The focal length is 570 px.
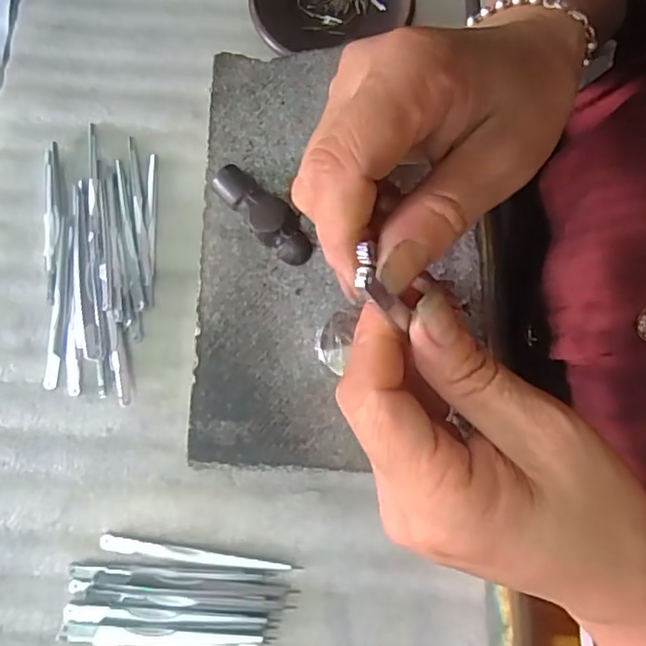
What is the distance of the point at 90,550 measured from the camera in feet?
1.083

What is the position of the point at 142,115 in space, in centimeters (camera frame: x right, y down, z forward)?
(-12.5, -14.4, 36.6)

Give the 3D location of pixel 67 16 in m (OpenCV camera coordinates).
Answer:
(-0.187, -0.223, 0.372)

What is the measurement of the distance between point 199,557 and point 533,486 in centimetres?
21.7

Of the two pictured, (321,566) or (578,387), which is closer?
(578,387)

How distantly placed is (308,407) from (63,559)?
0.536ft

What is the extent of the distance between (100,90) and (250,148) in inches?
5.58

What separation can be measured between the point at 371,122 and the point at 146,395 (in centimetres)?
24.4

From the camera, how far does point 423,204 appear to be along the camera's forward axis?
165 mm

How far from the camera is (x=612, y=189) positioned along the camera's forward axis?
0.840 ft

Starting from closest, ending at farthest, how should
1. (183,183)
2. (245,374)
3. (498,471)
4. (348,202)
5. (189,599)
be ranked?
(348,202), (498,471), (245,374), (189,599), (183,183)

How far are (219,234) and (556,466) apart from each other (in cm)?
19.6

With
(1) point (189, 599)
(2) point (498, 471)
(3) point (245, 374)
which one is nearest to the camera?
(2) point (498, 471)

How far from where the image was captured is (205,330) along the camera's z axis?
0.295 m

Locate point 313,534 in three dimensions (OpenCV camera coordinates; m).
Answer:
(-0.007, 0.112, 0.342)

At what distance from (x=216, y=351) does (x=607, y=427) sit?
183 millimetres

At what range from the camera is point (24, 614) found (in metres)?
0.325

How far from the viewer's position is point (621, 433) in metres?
0.265

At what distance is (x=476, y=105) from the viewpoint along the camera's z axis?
165 mm

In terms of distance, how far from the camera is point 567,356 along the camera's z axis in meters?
0.307

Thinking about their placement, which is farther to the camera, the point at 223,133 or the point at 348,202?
the point at 223,133

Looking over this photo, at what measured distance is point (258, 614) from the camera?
1.089ft

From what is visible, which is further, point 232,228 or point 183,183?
point 183,183
